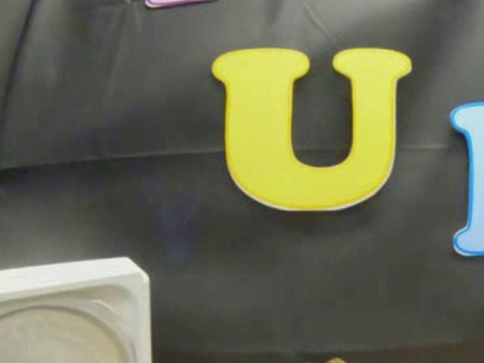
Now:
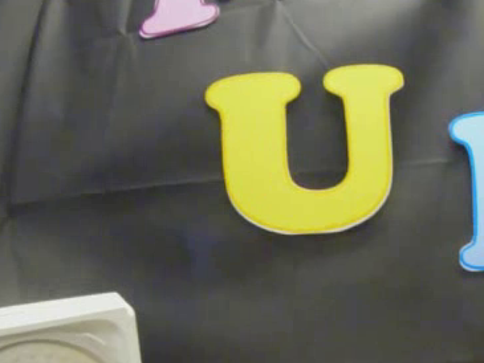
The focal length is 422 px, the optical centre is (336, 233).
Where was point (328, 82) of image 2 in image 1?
[337, 63]
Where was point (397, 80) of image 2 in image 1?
[405, 65]
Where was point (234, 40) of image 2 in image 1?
[243, 15]
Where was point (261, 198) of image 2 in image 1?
[262, 172]
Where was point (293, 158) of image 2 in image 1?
[297, 134]
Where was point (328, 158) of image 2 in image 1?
[331, 136]
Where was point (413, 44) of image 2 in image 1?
[421, 33]
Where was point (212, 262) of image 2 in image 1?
[206, 237]
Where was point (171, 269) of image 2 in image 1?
[163, 243]
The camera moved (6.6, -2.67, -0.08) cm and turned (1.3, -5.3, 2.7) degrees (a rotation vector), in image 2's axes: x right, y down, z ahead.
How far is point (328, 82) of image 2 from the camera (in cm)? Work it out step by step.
Match in image 1: (337, 63)
Lens distortion: too large to triangulate
Depth ≈ 72.6 cm
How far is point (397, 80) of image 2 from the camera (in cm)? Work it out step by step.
Match in image 1: (405, 65)
Lens distortion: too large to triangulate
Depth ≈ 71.8 cm
